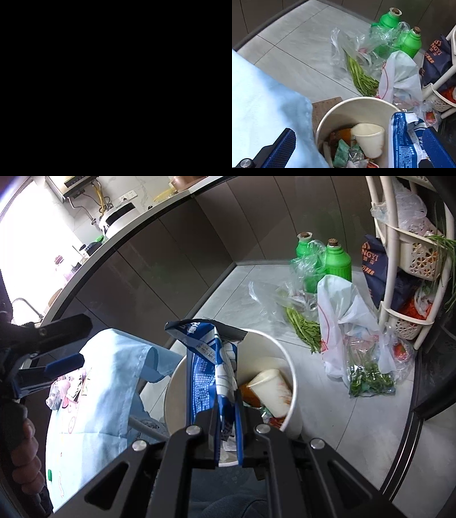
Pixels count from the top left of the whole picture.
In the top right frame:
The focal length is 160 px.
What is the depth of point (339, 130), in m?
0.41
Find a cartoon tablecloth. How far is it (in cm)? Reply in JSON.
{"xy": [235, 94], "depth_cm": 15.2}
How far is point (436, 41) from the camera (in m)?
0.75
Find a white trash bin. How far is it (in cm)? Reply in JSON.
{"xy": [338, 109], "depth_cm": 29.8}
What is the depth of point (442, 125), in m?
0.85
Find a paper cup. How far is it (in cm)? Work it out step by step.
Location: (369, 140)
Edge pixels: (359, 145), (384, 129)
Size in the image = √((384 - 359)² + (145 - 129)²) = 30 px
Physical size ≈ 7.5 cm
Distance = focal length · physical size / size in the image = 160 · 7.5 / 30 = 40.0 cm
